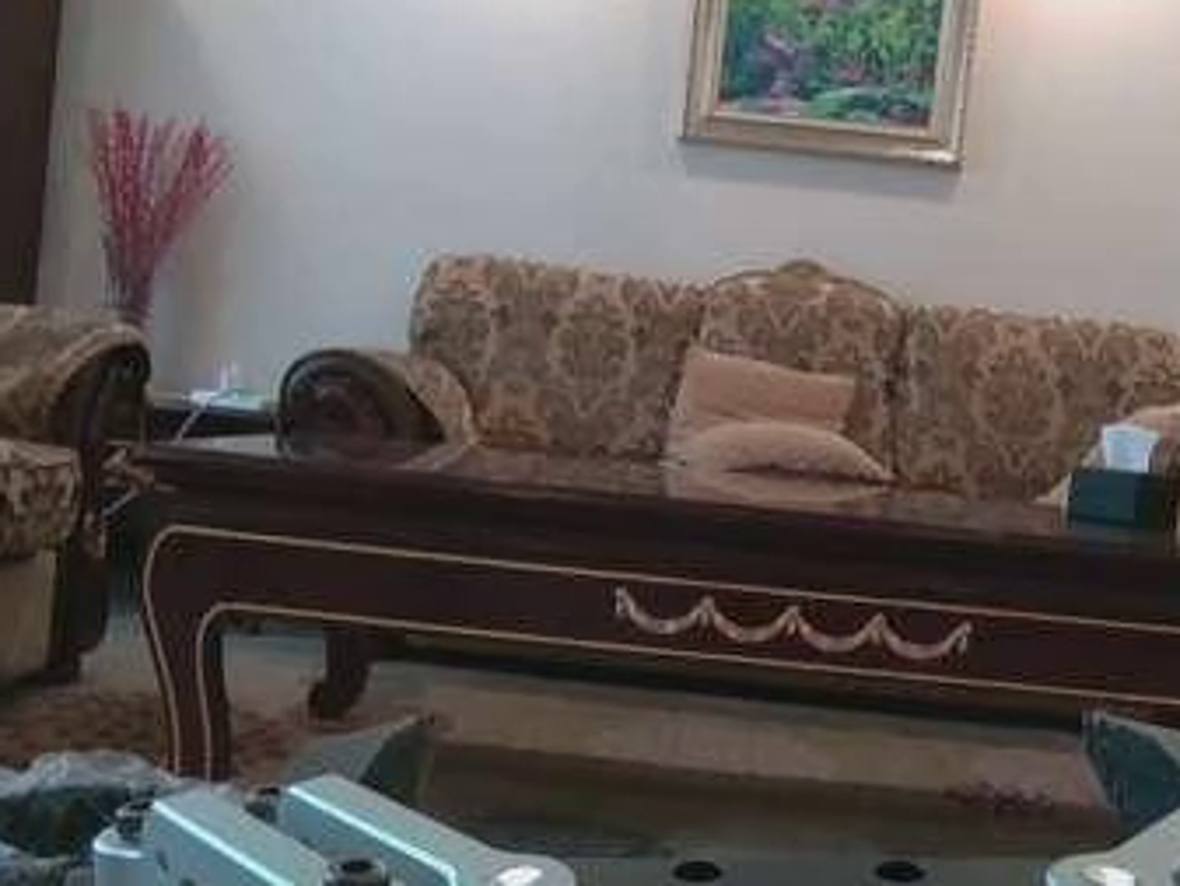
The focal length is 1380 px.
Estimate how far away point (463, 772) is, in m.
2.21
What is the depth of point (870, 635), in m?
1.75
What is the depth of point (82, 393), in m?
2.40
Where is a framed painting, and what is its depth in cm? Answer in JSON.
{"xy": [835, 29], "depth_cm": 385.9}
